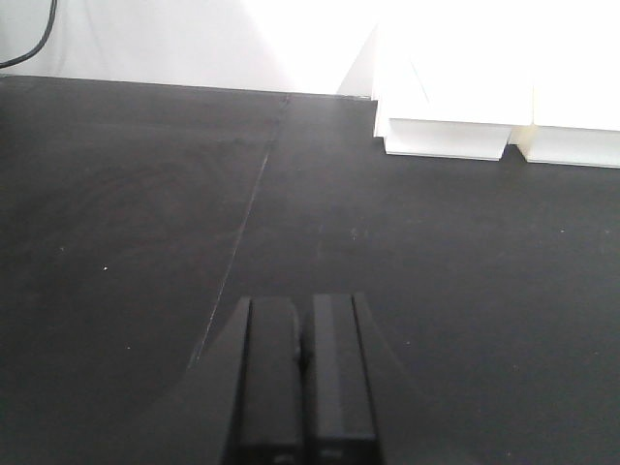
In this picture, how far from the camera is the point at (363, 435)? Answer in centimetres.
7.0cm
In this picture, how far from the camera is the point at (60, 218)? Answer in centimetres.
42.0cm
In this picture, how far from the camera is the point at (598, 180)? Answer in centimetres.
51.1cm
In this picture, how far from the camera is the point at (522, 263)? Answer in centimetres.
38.8cm
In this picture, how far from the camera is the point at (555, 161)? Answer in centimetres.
53.9cm
